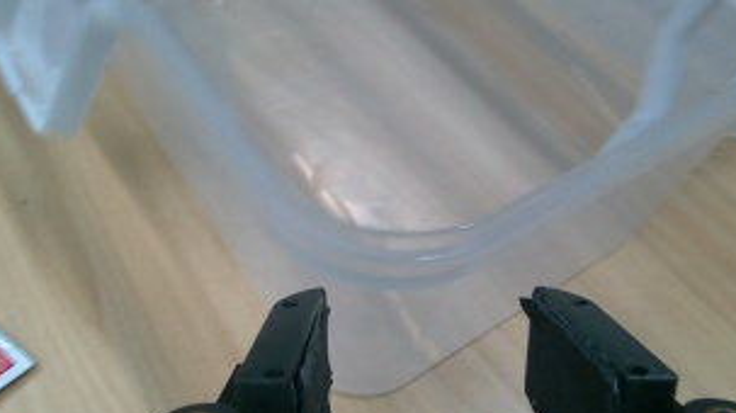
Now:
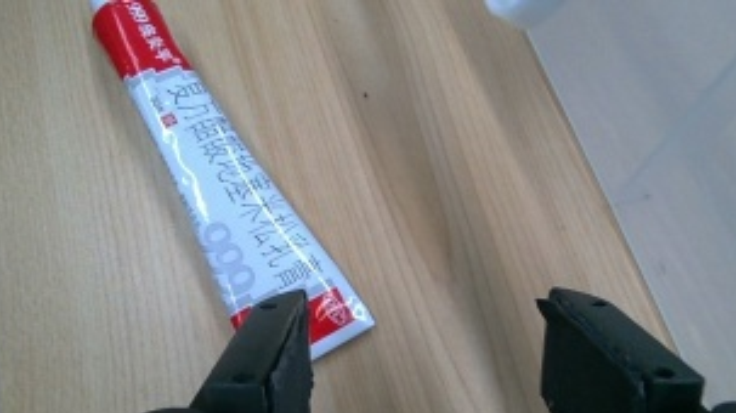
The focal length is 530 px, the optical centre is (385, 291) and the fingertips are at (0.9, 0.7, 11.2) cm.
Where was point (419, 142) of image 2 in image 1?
[70, 227]
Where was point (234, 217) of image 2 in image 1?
out of view
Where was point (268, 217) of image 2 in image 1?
out of view
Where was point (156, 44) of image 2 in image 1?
out of view
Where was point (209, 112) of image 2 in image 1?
out of view
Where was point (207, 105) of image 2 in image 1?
out of view
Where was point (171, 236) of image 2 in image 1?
out of view
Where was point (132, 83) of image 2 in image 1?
out of view
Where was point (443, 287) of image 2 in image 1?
[94, 326]
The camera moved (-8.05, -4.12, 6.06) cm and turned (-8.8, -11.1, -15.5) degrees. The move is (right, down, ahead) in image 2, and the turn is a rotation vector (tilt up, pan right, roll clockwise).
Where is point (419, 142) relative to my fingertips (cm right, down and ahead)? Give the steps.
Same point in image 1: (70, 227)
Lens distortion: small
With the camera's turn undone = (70, 227) rotated by (8.8, 11.1, 15.5) degrees = (222, 86)
Disparity in x = 222 - 419 = -197 px
Pixels from centre = 222 - 385 = -163 px
Depth = (focal length · move right - pixels from centre · move ahead) / disparity = (530 · (-8.05) - (-163) · 6.06) / (-197) = (-4266.5 - (-987.78)) / (-197) = -3278.72 / (-197) = 16.6 cm
Right of the camera = (x - centre x) · depth / focal length = (419 - 385) · 16.6 / 530 = 1.1 cm
Down from the camera = (y - centre y) · depth / focal length = (142 - 291) · 16.6 / 530 = -4.7 cm
From the fingertips = (right, down, depth) - fingertips = (1.1, -4.7, 16.6) - (0.9, 0.7, 11.2) = (0.2, -5.4, 5.4) cm
Between the fingers? no
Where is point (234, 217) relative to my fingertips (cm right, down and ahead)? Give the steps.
Same point in image 1: out of view, so can't triangulate
Depth by eye ≈ 13.8 cm
Right of the camera = (x - centre x) · depth / focal length = (234 - 385) · 13.8 / 530 = -3.9 cm
Down from the camera = (y - centre y) · depth / focal length = (217 - 291) · 13.8 / 530 = -1.9 cm
From the fingertips = (right, down, depth) - fingertips = (-3.9, -1.9, 13.8) - (0.9, 0.7, 11.2) = (-4.8, -2.6, 2.6) cm
Between the fingers? no
